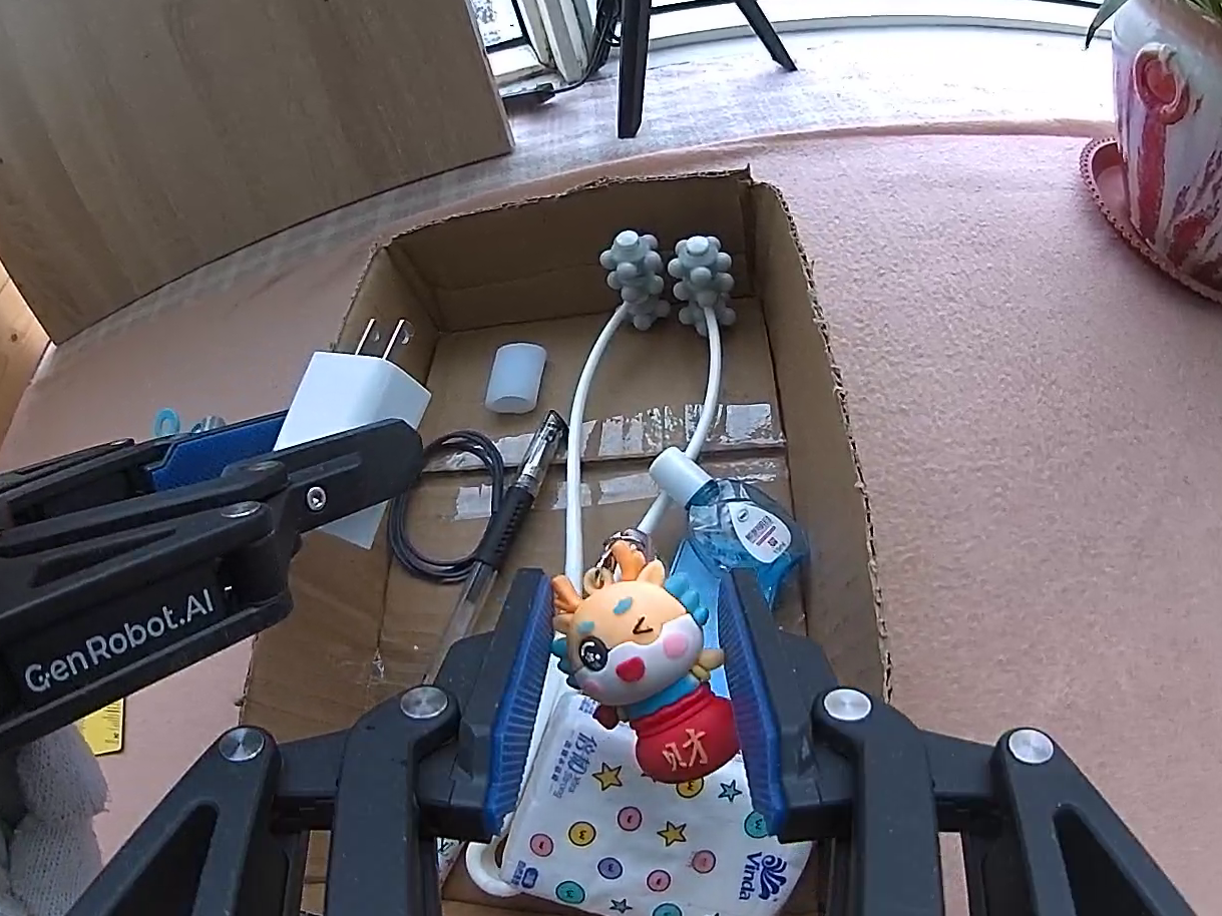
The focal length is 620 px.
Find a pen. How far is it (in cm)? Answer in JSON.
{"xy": [511, 514], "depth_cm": 21.7}
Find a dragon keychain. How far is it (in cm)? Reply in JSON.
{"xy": [639, 659], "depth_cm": 10.5}
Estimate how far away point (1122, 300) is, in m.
0.232
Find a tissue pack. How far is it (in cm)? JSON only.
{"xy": [652, 845], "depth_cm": 12.4}
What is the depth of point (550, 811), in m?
0.127
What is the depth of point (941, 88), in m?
0.357
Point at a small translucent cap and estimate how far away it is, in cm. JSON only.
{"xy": [518, 379], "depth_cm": 24.5}
